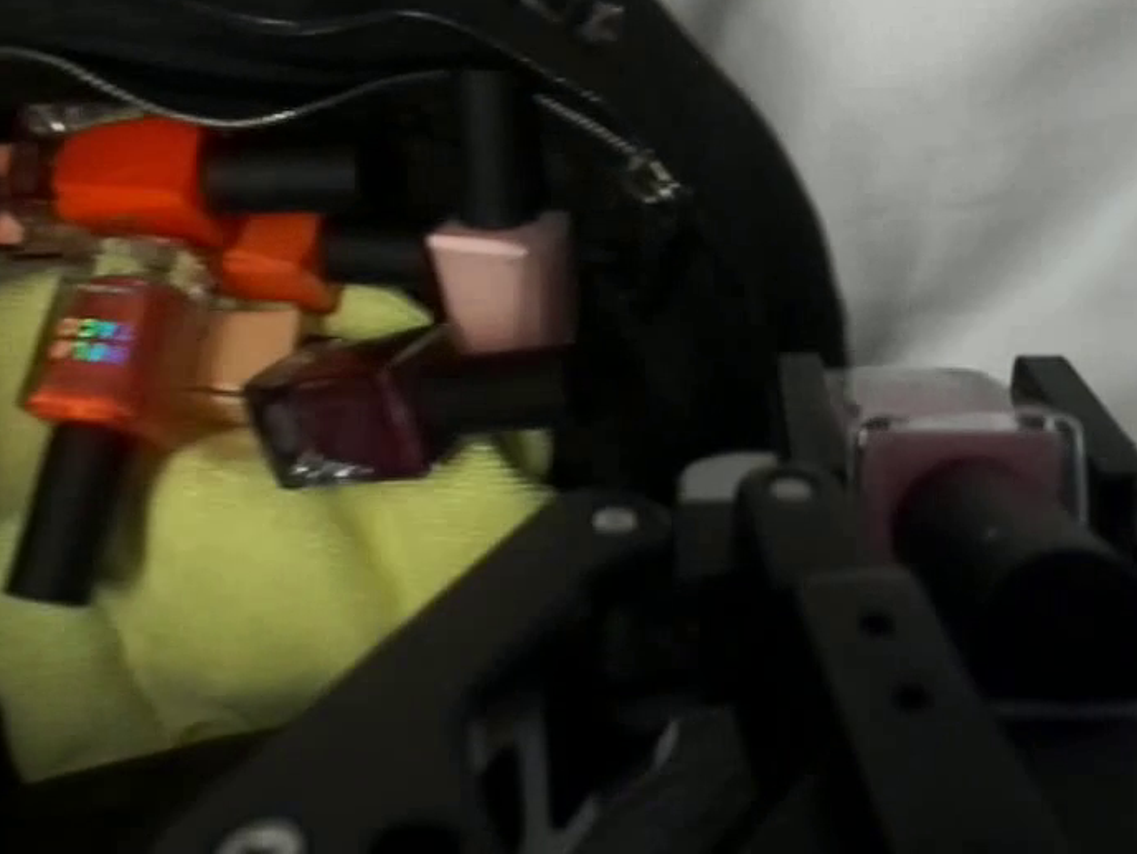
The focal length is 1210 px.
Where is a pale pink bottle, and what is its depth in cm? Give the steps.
Pixel: (504, 281)
Opposite edges: (486, 70), (507, 348)
Size in pixels = √((507 - 486)² + (348 - 70)²) = 279 px
Physical size ≈ 6.1 cm
Distance from the camera = focal length · physical size / size in pixels = 1210 · 6.1 / 279 = 26.5 cm
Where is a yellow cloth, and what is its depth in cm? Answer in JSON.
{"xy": [253, 590], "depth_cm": 27.0}
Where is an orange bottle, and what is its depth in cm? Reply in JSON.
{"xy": [129, 175], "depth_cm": 26.2}
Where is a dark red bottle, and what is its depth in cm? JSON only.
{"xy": [344, 415], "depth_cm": 25.8}
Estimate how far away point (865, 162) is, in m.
0.31
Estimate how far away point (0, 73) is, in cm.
24.9
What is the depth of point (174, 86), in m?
0.26
